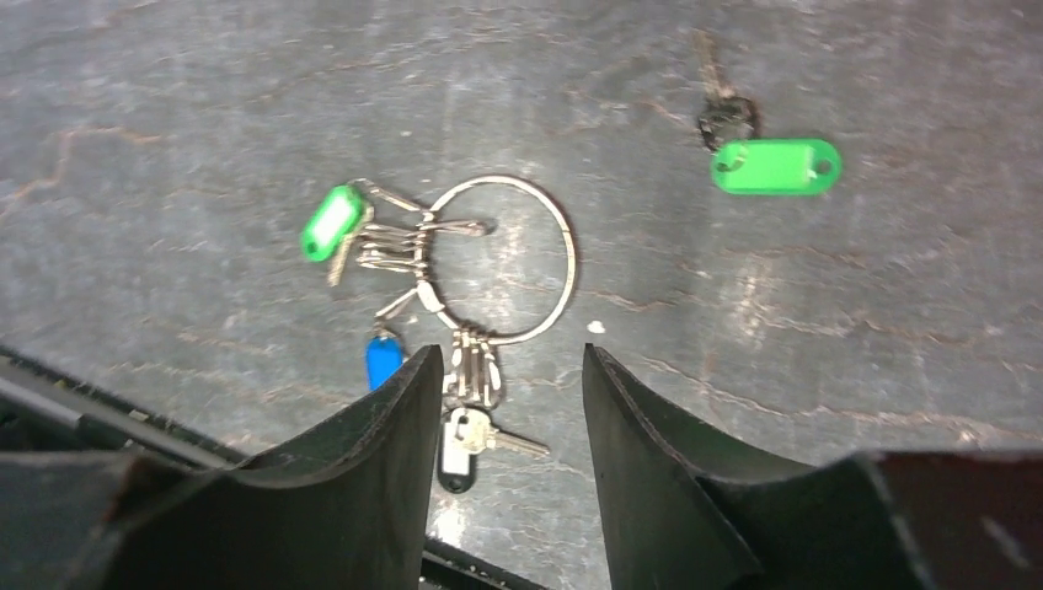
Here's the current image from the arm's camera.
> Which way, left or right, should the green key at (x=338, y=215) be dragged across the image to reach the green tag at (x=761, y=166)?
right
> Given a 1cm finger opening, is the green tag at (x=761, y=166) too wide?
yes
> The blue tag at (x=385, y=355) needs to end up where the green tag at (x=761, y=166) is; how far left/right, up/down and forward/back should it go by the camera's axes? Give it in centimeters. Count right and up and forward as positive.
(17.4, 8.7, -7.1)
